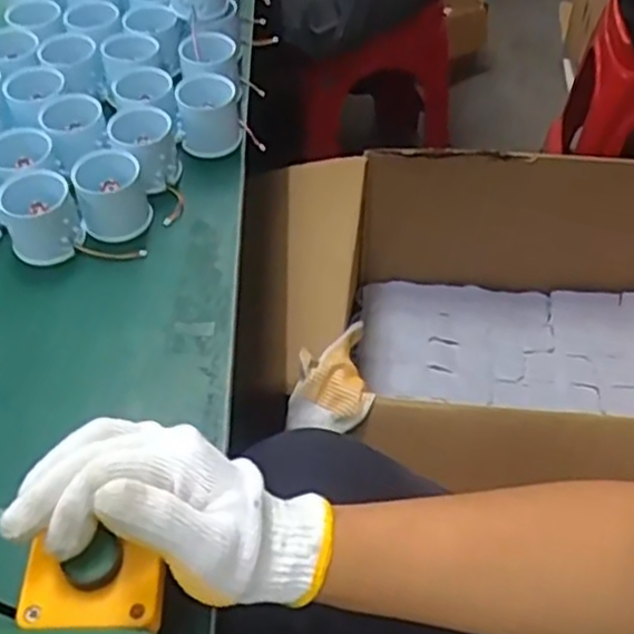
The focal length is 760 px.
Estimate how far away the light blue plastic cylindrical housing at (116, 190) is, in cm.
60.4
